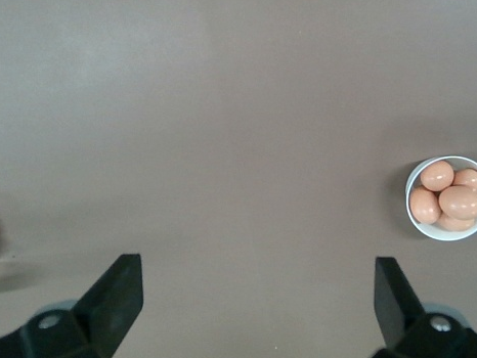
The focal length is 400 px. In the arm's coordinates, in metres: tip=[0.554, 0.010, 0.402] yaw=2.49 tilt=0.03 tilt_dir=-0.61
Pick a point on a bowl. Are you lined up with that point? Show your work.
Bowl: at (460, 163)
Spot straight below the gripper: (286, 130)
Error right in the image ≈ 0.237 m
Error up in the image ≈ -0.045 m
Image right, in the arm's axes = (cos(yaw), sin(yaw)) = (cos(2.49), sin(2.49)) = (-0.795, 0.606)
Image up, in the arm's axes = (-sin(yaw), cos(yaw)) = (-0.606, -0.795)
Move = error right × image right + error up × image up = 0.237 × (-0.795, 0.606) + (-0.045) × (-0.606, -0.795) = (-0.161, 0.179) m
Target = tip + move = (0.554, 0.010) + (-0.161, 0.179) = (0.393, 0.189) m
Distance to move = √((-0.161)² + 0.179²) = 0.241 m
Lined up (within 0.02 m)? 0.241 ≥ 0.02, so no
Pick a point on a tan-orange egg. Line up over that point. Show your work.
Tan-orange egg: at (425, 209)
Spot straight below the gripper: (286, 130)
Error right in the image ≈ 0.182 m
Error up in the image ≈ -0.100 m
Image right, in the arm's axes = (cos(yaw), sin(yaw)) = (cos(2.49), sin(2.49)) = (-0.795, 0.606)
Image up, in the arm's axes = (-sin(yaw), cos(yaw)) = (-0.606, -0.795)
Move = error right × image right + error up × image up = 0.182 × (-0.795, 0.606) + (-0.100) × (-0.606, -0.795) = (-0.084, 0.190) m
Target = tip + move = (0.554, 0.010) + (-0.084, 0.190) = (0.470, 0.200) m
Distance to move = √((-0.084)² + 0.190²) = 0.208 m
Lined up already (within 0.02 m)? 0.208 ≥ 0.02, so no
